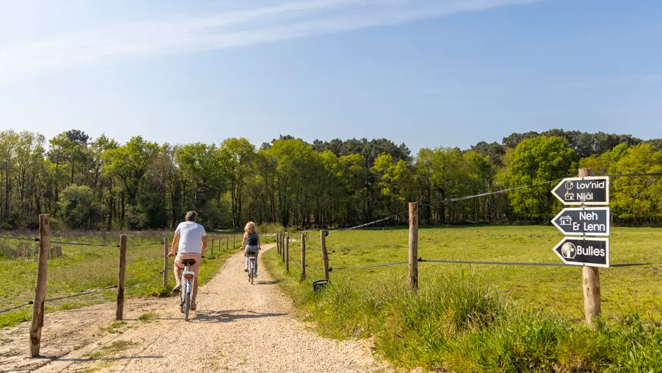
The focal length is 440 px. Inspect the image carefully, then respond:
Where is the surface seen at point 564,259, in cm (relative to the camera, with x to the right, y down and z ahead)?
(259, 81, 492)

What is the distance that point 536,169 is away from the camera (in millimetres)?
73725

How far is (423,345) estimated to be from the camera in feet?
16.7

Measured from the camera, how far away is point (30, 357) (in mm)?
5823

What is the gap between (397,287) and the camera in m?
7.03

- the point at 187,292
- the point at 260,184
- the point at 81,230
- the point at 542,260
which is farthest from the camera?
the point at 260,184

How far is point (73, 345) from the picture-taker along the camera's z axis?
6.48m

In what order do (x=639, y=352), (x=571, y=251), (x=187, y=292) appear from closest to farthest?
(x=639, y=352) < (x=571, y=251) < (x=187, y=292)

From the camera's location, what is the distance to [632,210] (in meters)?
60.9

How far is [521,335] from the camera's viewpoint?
14.6 ft

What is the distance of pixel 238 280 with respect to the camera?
14538 millimetres

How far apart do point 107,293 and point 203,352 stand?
7.22 meters

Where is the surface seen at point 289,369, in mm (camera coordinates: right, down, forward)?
(-497, 2192, 5290)

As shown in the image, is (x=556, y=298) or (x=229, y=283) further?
(x=229, y=283)

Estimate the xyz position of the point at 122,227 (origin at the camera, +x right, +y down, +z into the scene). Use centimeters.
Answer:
(-2770, 551, 5861)

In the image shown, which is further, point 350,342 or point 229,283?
point 229,283

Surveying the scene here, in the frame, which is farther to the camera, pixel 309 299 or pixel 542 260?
pixel 542 260

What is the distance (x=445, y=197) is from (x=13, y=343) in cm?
7344

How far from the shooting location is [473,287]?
576cm

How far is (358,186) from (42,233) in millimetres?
72897

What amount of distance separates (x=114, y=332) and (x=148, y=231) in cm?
4140

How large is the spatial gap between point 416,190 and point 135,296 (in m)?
66.4

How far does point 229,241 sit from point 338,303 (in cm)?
3296
